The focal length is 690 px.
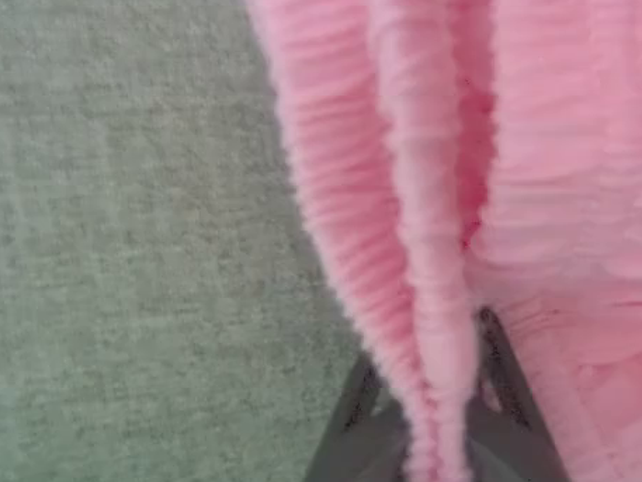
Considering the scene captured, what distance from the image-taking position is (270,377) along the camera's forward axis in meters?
0.099

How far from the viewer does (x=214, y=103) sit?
100mm

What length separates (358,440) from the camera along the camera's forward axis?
7.8 centimetres

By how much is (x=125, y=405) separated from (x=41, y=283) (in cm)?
1.9

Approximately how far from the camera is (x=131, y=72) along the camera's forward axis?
0.323 ft

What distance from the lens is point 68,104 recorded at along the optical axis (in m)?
0.097

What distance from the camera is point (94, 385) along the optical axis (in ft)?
0.313

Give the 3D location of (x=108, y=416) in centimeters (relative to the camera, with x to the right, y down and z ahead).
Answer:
(-2.7, 2.3, 9.5)

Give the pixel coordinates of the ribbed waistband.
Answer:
[409,86]

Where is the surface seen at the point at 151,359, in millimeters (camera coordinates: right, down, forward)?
(-22, 16, 97)

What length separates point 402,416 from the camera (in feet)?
0.264

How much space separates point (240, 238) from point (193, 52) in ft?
0.085

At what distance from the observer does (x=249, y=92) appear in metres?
0.100

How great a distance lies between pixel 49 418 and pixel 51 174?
3.1cm
